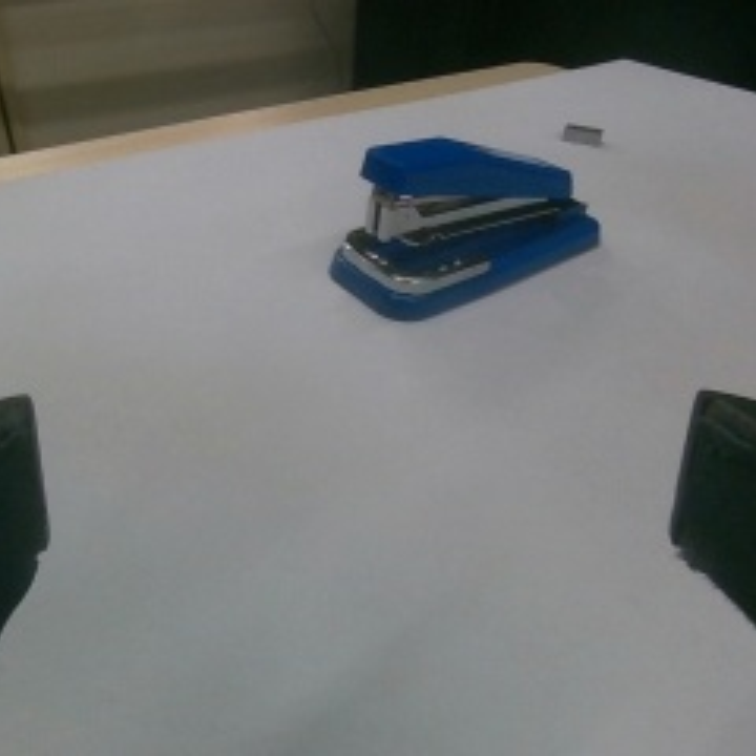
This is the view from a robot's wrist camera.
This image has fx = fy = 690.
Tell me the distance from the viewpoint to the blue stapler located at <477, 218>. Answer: 29.8 centimetres from the camera.
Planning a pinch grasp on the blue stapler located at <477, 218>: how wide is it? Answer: Probably around 6.8 centimetres.
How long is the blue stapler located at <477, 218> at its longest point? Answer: Roughly 10.9 centimetres at its longest.
